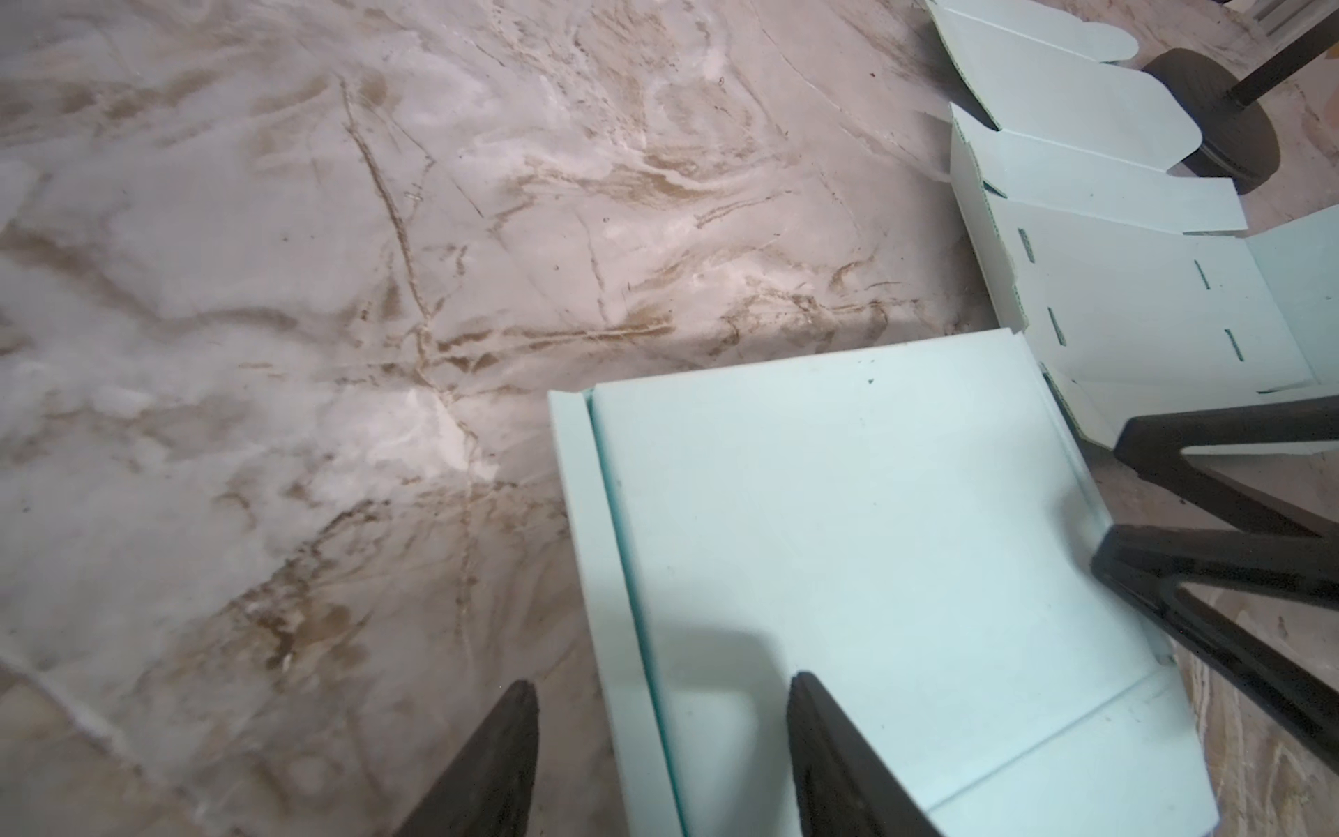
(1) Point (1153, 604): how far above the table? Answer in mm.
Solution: 57 millimeters.
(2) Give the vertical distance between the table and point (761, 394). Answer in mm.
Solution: 43 millimeters.
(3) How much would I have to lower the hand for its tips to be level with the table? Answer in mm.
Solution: 41 millimeters.
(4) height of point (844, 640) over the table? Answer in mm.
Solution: 44 millimeters.
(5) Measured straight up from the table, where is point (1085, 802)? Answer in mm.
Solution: 44 millimeters.
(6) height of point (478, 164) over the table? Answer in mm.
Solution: 0 millimeters.
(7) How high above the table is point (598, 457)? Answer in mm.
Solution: 41 millimeters.
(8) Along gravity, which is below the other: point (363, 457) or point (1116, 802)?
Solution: Point (363, 457).
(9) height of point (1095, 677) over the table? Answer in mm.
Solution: 45 millimeters.
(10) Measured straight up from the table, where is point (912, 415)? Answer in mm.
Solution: 44 millimeters.
